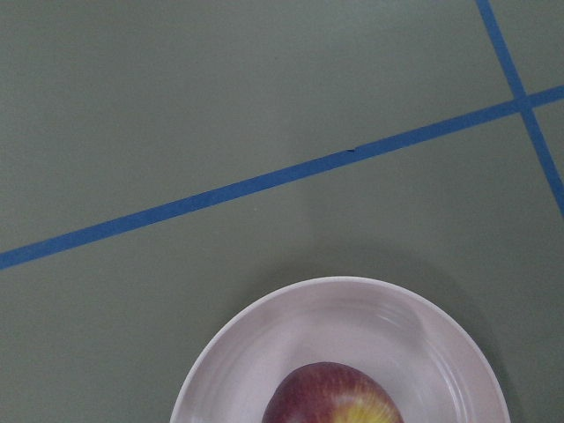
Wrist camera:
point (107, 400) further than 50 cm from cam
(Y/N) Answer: N
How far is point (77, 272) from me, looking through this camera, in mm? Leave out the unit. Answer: 259
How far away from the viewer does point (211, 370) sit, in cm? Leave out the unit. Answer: 23.8
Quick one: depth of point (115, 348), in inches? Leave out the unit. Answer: 10.0
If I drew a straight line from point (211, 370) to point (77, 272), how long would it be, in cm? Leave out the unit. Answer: 10.5
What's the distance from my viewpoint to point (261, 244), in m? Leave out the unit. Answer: 0.270
